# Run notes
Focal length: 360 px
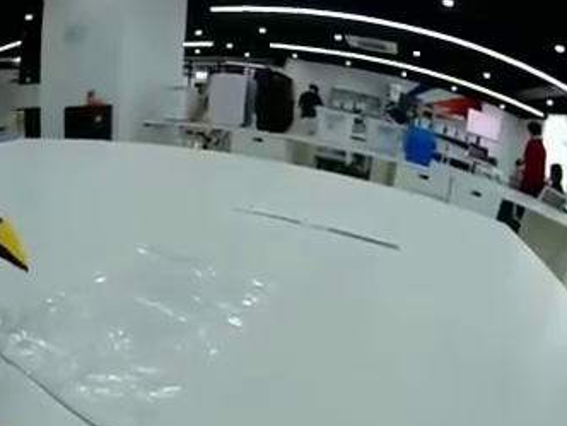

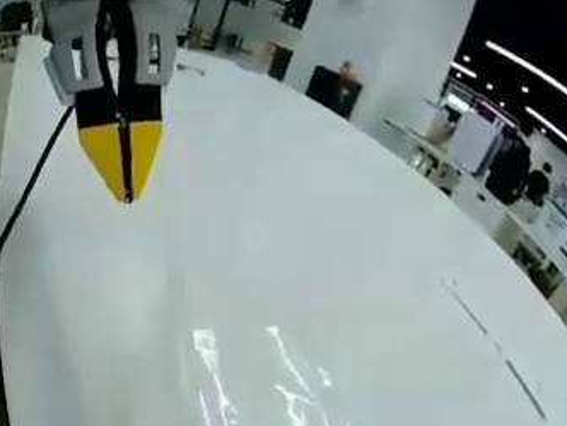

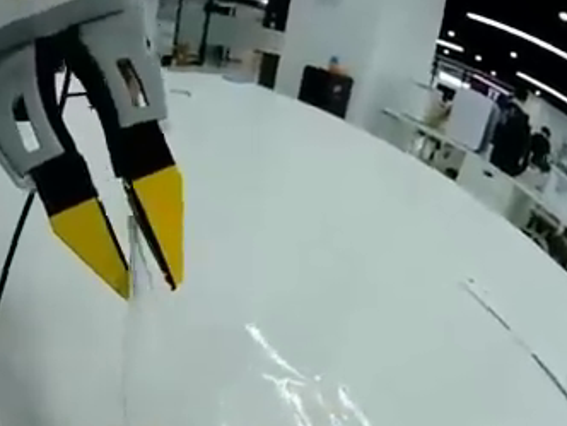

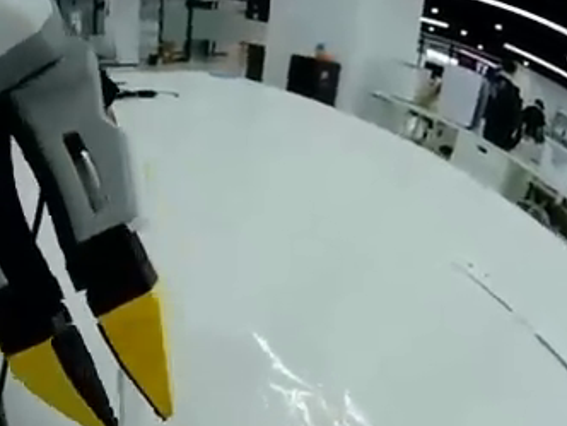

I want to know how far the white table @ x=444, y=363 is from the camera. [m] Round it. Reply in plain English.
Roughly 0.3m from the viewpoint.
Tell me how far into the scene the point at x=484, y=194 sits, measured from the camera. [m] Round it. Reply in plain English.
Around 0.9m.
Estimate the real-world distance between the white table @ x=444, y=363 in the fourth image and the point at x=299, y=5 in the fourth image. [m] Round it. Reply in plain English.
approx 2.9m
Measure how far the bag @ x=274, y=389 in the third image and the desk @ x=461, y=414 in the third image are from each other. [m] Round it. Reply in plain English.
Around 0.2m, point to point.
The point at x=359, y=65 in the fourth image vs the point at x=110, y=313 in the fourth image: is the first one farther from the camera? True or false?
true
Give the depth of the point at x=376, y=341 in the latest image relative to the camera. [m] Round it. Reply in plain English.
Somewhere near 0.3m.
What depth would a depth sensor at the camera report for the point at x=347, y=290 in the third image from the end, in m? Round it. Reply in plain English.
Depth: 0.4m.
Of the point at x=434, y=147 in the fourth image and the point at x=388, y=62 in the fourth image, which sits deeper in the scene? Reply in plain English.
The point at x=434, y=147 in the fourth image is further away.
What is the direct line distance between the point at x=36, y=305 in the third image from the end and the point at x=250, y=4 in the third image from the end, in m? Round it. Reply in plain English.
Roughly 6.0m.
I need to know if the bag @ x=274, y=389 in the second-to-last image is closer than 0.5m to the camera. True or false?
true
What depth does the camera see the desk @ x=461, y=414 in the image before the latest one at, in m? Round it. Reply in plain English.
0.3m or so.
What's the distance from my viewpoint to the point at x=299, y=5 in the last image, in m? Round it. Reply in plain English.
2.6m from the camera.
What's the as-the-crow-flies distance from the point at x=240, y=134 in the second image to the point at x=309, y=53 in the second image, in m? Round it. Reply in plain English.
Approximately 2.5m.
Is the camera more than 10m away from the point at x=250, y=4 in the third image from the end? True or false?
false
